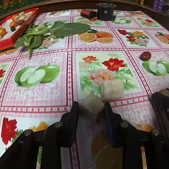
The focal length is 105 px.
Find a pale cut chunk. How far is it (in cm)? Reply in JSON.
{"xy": [112, 88], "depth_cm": 12.4}
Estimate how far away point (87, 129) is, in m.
0.11
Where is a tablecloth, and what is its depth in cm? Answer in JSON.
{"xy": [41, 95], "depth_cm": 13.7}
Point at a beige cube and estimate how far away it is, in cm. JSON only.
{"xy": [91, 104], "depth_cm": 10.6}
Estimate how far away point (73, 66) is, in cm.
17.6
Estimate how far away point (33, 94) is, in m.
0.14
